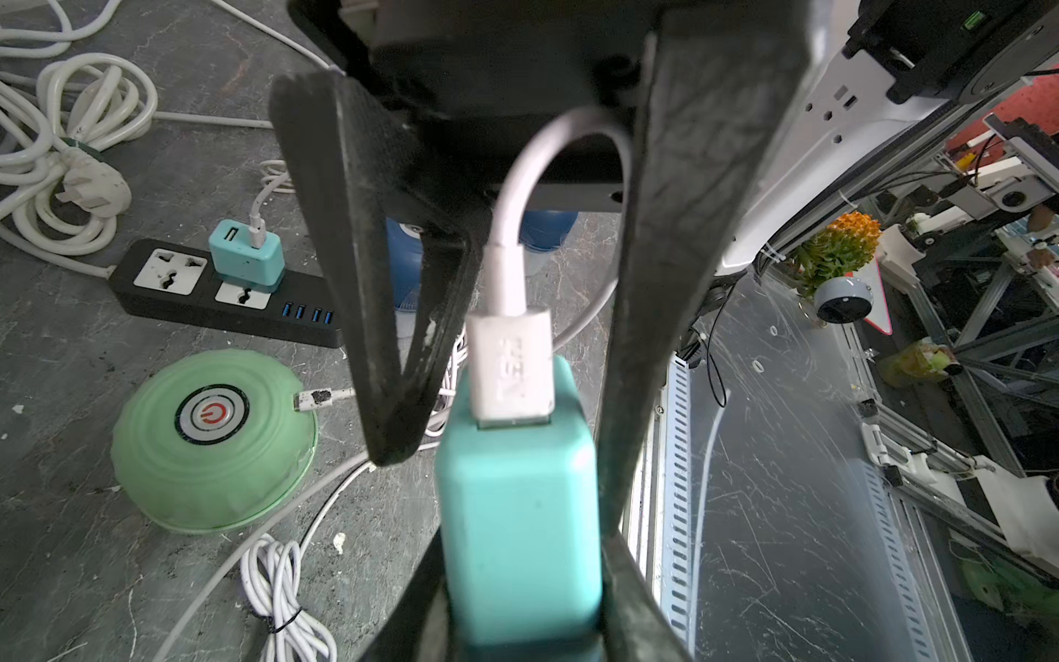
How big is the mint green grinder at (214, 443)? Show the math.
Actual size ~ 8.9 cm
Edges: (176, 363), (252, 520)
Size in pixels = sqrt((252 - 176)**2 + (520 - 363)**2) = 174 px
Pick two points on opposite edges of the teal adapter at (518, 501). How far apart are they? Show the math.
Actual size ~ 2.7 cm
Edges: (440, 509), (597, 494)
Size in pixels = sqrt((597 - 440)**2 + (509 - 494)**2) = 158 px
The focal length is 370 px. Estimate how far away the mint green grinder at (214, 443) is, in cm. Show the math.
Depth = focal length * actual size / size in pixels = 370 * 8.9 / 174 = 18.9 cm
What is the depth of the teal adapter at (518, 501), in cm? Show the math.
Depth = focal length * actual size / size in pixels = 370 * 2.7 / 158 = 6.3 cm
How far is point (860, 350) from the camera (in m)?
0.787
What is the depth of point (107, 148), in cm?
33.9
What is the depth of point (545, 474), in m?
0.062
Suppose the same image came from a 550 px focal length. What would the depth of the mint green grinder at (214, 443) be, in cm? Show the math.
Depth = focal length * actual size / size in pixels = 550 * 8.9 / 174 = 28.1 cm
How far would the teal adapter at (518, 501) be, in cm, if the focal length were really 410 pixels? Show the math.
Depth = focal length * actual size / size in pixels = 410 * 2.7 / 158 = 7.0 cm
